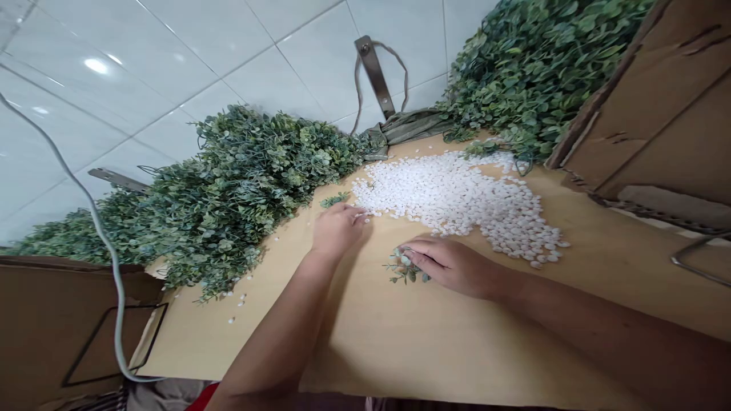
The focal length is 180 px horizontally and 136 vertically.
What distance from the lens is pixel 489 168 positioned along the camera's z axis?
31.9 centimetres

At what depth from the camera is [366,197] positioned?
1.280 feet

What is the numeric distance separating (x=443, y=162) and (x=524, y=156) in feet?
0.402

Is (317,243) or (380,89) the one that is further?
(380,89)

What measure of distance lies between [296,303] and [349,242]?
0.113 metres

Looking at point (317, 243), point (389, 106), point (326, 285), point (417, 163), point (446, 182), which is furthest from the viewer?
point (389, 106)

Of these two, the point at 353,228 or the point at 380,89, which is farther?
the point at 380,89

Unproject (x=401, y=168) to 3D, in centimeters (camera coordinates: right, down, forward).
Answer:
(9.4, -11.1, 39.8)

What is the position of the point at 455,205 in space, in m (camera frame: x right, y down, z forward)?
(0.154, -0.002, 0.290)

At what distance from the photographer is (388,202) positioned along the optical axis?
35.2 centimetres

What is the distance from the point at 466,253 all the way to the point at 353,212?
167 mm

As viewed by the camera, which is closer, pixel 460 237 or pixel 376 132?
pixel 460 237

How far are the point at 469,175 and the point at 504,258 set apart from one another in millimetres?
188

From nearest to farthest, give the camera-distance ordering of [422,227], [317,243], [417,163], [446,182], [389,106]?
[317,243] → [422,227] → [446,182] → [417,163] → [389,106]

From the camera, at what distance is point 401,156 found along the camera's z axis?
17.65 inches

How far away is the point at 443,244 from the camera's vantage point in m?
0.201

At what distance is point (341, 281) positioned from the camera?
29.8cm

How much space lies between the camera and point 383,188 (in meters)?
0.385

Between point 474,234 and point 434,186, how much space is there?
0.432ft

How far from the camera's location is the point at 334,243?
0.824ft

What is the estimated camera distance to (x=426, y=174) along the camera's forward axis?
1.164 feet

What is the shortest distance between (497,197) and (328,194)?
0.353 meters

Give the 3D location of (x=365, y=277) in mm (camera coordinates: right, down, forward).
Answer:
(8, 143, 272)
